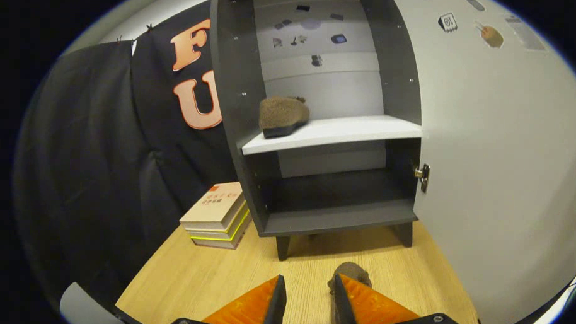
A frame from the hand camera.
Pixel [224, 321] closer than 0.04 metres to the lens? No.
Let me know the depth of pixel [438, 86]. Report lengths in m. 0.222 metres.
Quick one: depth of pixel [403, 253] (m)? 0.376 metres.
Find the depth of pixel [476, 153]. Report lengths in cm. 16.7 centimetres.
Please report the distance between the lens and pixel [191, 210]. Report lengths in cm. 57.6 centimetres.
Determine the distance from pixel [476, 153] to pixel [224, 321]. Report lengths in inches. 11.5 inches.
